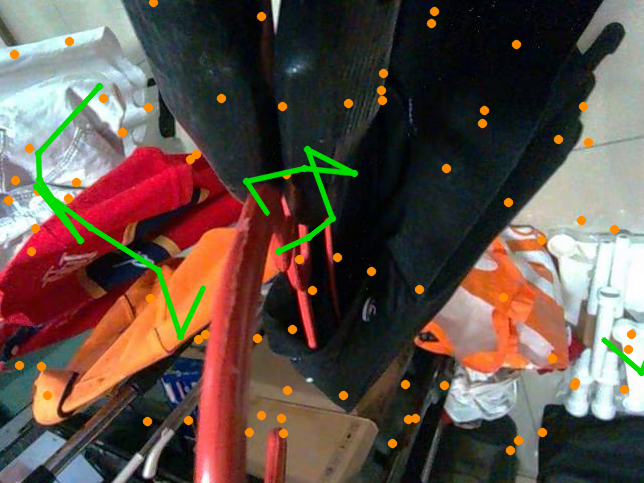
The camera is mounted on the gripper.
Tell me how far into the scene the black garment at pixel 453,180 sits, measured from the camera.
15.8 centimetres
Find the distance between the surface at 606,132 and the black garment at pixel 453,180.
77.1 centimetres
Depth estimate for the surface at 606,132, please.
73.8 centimetres
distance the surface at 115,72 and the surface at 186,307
56.6 centimetres
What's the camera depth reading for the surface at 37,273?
49.3 centimetres
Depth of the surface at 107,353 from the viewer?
46.2 centimetres
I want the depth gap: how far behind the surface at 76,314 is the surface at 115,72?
11.7 centimetres
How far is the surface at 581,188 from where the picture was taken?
79.5 centimetres
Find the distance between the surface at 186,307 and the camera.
44.0 centimetres
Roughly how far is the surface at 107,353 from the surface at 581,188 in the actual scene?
86.3 centimetres
